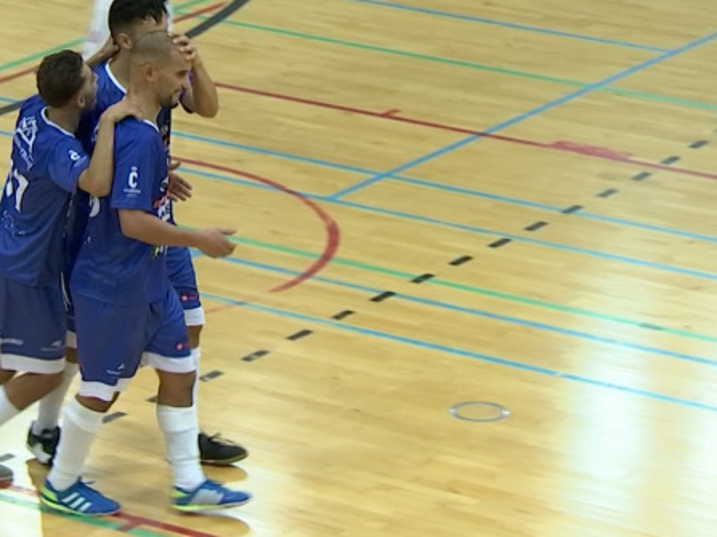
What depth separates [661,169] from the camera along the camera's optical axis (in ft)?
72.7

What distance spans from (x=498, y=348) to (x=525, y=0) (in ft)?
34.5

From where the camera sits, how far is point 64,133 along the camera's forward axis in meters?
14.3

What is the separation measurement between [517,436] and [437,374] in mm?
1176

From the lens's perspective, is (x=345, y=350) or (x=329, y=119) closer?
(x=345, y=350)

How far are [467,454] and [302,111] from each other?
8.03 meters

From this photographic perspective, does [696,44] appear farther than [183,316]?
Yes

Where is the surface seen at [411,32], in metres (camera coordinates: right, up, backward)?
(0.33, 1.48, -26.62)

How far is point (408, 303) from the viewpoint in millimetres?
18693

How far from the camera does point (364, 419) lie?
1647cm

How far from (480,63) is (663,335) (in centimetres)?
753

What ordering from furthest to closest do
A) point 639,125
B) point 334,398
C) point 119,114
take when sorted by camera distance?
point 639,125, point 334,398, point 119,114

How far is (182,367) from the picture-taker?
14663mm

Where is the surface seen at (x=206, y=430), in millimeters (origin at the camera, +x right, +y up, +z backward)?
(-579, -616, -16147)

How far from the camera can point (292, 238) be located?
66.3 feet

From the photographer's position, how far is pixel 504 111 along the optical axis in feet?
78.2

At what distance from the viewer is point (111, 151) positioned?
45.3 ft

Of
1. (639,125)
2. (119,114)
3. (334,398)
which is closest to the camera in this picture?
(119,114)

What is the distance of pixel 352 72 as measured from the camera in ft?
82.3

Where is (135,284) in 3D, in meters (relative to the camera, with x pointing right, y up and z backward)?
(-0.74, -0.05, -14.17)

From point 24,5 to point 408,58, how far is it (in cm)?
315

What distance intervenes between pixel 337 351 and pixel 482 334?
735 millimetres

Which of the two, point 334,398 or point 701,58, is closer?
point 334,398
